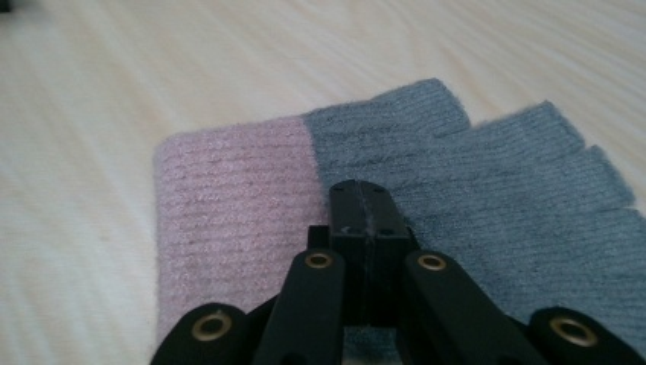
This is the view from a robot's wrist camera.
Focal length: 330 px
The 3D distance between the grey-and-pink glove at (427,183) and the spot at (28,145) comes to 15.8 cm.
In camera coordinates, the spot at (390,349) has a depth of 8.5 cm.
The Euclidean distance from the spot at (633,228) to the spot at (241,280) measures 11.5 cm.
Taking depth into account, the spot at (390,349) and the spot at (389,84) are 10.7 cm apart.
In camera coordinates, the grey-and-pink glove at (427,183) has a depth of 10.9 cm.
